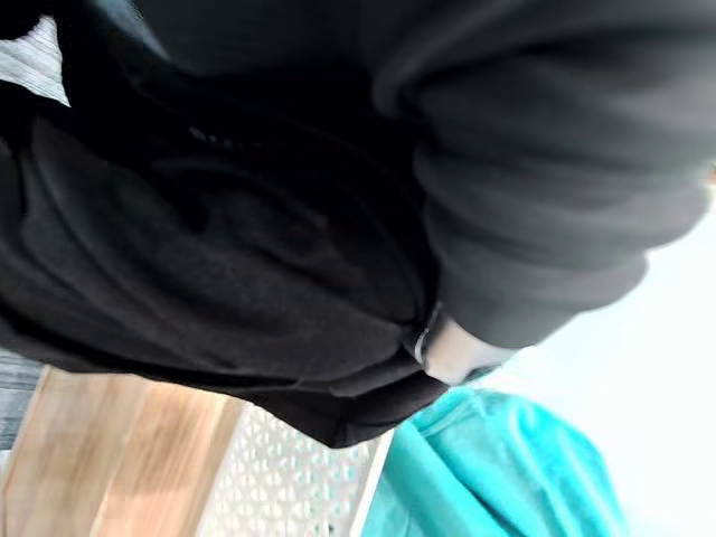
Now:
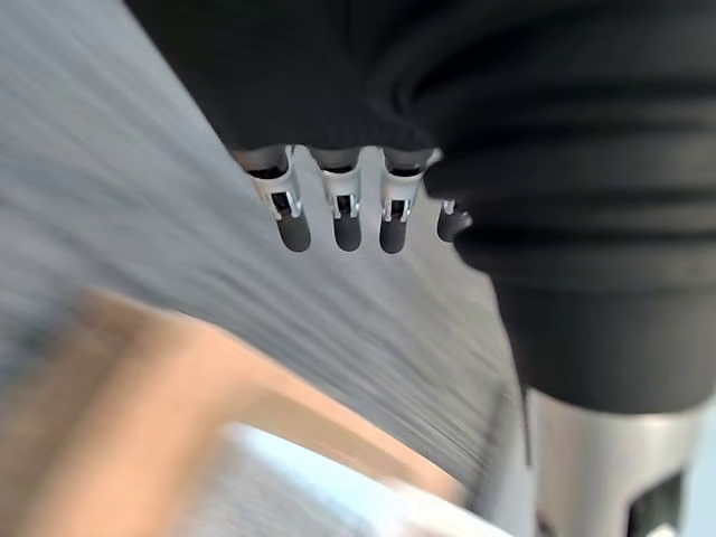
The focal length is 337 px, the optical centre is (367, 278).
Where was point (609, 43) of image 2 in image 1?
on the gripper
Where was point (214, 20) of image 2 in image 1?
on the gripper
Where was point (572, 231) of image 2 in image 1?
on the gripper
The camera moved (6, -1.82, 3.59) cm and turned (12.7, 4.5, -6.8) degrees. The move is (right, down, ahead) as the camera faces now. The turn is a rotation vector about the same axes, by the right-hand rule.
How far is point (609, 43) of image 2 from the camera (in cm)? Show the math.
Same point in image 1: it moves with the camera, so can't triangulate
Depth ≈ 4.5 cm
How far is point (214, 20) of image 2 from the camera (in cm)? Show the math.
Same point in image 1: it moves with the camera, so can't triangulate
Depth ≈ 6.2 cm
